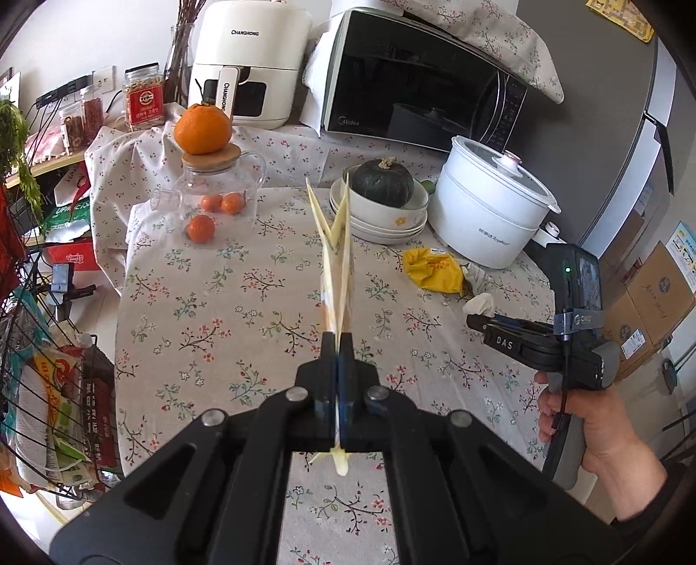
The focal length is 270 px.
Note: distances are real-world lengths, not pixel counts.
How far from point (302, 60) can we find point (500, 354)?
25.90 inches

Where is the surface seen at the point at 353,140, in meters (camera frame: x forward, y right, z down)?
(0.502, 0.034, -0.275)

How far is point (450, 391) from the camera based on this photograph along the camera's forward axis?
0.275 metres

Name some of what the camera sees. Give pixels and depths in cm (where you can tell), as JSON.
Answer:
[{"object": "flat yellow snack bag", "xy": [333, 260], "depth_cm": 13.4}, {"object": "wire rack", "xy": [38, 369]}]

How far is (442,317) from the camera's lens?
13.88 inches

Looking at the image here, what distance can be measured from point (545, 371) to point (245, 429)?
0.210 metres

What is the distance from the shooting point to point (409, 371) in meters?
0.287

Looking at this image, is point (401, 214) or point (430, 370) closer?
point (430, 370)

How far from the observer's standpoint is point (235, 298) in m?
0.310

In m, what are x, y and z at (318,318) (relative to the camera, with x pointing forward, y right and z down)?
(0.316, -0.022, 0.054)

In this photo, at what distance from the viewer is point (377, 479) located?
0.643 feet

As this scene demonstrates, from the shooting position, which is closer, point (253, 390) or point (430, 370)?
point (253, 390)

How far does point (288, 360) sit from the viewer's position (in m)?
0.270

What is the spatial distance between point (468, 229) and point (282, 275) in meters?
0.312

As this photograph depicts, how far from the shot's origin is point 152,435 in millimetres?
174

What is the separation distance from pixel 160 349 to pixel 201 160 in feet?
0.773

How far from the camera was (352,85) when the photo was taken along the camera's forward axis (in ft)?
1.237
